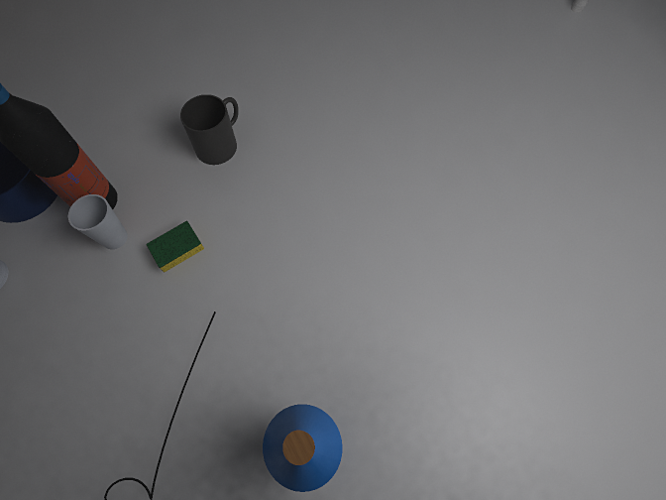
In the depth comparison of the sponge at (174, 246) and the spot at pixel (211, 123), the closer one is the sponge at (174, 246).
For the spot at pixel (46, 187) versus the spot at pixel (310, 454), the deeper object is the spot at pixel (46, 187).
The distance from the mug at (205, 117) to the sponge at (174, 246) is 11.4 in.
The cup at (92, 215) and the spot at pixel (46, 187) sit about 5.7 in from each other.
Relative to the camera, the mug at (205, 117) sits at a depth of 34.9 in.
